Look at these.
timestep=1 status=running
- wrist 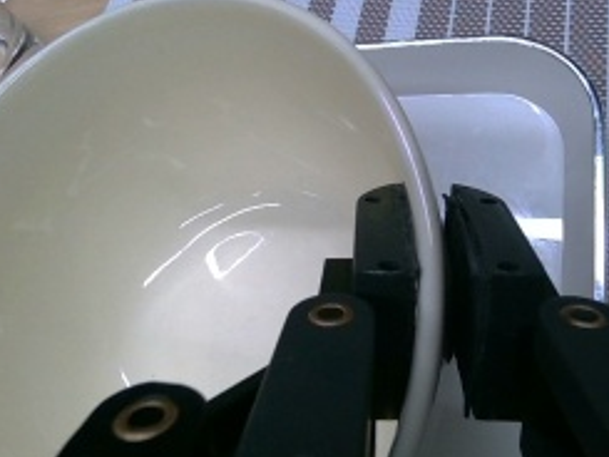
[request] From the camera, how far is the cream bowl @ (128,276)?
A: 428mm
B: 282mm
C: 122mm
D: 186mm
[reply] D: 186mm
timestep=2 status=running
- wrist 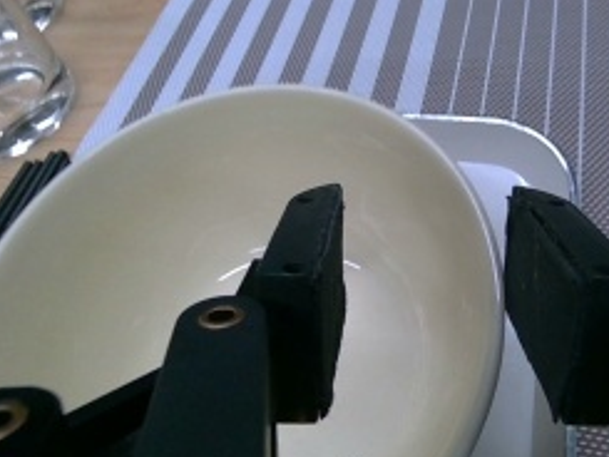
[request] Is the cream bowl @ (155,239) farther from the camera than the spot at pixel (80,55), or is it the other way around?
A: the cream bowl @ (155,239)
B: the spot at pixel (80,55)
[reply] B: the spot at pixel (80,55)
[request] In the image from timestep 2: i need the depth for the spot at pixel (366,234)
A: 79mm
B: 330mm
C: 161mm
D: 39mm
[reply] C: 161mm
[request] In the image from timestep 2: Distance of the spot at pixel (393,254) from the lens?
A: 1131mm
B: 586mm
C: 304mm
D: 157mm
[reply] D: 157mm
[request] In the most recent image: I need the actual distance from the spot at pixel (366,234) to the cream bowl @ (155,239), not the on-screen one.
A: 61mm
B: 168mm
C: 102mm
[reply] A: 61mm
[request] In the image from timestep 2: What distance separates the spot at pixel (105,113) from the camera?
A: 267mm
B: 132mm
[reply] A: 267mm
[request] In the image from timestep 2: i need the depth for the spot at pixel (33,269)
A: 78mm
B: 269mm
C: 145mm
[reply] C: 145mm
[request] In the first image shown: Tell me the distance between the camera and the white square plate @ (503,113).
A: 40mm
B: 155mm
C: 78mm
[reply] B: 155mm
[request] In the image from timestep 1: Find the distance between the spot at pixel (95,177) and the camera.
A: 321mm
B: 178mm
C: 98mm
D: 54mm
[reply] B: 178mm
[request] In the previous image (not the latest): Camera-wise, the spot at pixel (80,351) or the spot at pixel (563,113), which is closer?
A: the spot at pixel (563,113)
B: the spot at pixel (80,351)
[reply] A: the spot at pixel (563,113)
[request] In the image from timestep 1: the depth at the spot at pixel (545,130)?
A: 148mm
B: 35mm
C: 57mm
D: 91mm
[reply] A: 148mm
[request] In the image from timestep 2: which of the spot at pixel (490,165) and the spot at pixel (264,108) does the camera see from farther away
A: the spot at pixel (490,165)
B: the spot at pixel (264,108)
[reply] A: the spot at pixel (490,165)
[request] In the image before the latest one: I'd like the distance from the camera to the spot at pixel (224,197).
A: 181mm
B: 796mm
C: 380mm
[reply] A: 181mm
